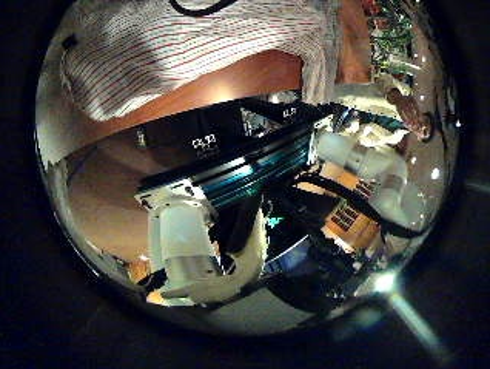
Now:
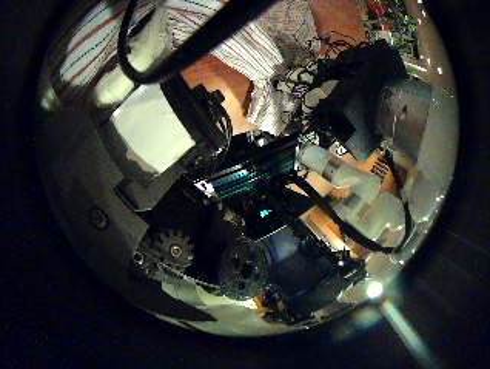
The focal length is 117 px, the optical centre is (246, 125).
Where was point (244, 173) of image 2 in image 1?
[246, 171]
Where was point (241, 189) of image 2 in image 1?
[243, 193]
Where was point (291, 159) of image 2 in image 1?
[305, 151]
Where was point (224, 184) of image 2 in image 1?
[219, 187]
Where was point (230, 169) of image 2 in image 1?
[226, 165]
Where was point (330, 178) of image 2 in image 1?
[355, 169]
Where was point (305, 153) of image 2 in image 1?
[321, 142]
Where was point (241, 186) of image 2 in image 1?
[243, 188]
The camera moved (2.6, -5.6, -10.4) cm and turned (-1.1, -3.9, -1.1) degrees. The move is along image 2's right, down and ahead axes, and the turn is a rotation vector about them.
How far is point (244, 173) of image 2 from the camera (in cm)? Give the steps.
In image 1: (246, 171)
Lens distortion: small
Corrected for the turn = (246, 171) rotated by (1.1, 3.9, 1.1) degrees = (253, 169)
Disparity in x = 253 − 244 = 9 px, too small to triangulate
Estimated depth ≈ 36.3 cm
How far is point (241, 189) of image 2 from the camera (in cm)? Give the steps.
In image 1: (243, 193)
Lens distortion: too large to triangulate
Estimated depth ≈ 38.4 cm
